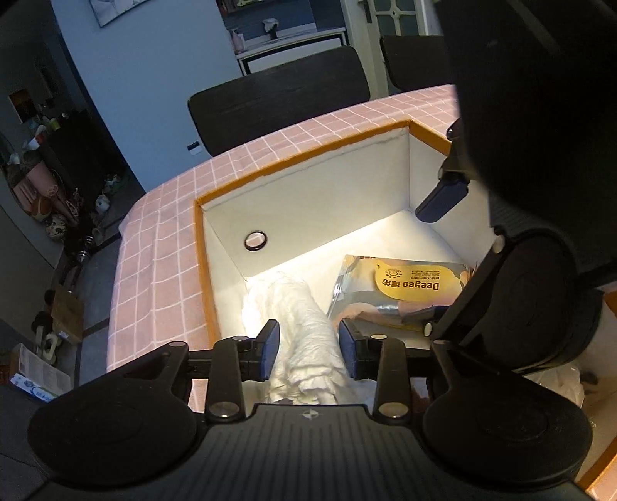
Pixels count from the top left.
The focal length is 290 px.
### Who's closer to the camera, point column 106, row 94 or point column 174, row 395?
point column 174, row 395

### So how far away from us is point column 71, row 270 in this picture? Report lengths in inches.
65.7 in

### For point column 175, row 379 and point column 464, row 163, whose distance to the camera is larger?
point column 464, row 163

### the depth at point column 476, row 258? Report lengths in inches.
9.2 in

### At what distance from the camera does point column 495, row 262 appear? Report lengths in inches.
3.8 in

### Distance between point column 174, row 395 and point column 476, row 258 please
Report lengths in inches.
10.0 in

